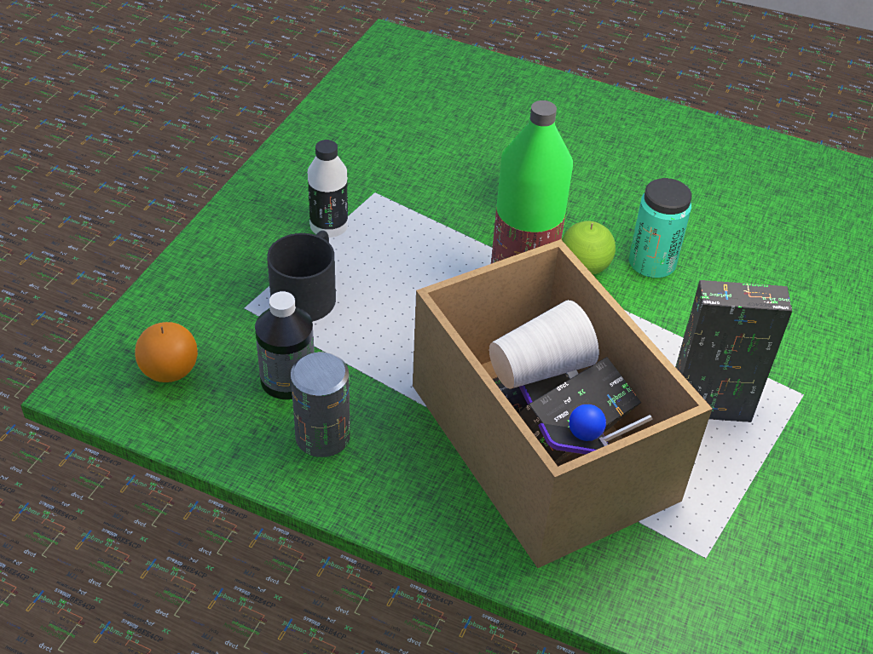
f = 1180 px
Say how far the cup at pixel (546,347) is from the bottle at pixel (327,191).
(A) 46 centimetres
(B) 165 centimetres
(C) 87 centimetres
A
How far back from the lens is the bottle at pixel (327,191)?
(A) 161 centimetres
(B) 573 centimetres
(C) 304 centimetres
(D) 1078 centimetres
A
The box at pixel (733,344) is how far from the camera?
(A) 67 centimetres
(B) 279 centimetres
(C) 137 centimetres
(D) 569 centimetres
C
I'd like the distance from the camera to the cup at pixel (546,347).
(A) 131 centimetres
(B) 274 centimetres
A
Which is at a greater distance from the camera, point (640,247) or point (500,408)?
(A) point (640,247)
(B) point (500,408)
A
